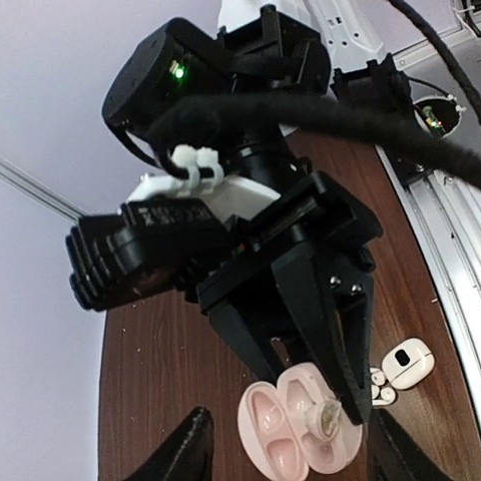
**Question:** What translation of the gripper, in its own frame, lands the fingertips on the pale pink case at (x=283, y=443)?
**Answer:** left 0.2cm, down 3.7cm and forward 1.8cm

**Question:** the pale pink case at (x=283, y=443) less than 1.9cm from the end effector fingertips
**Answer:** no

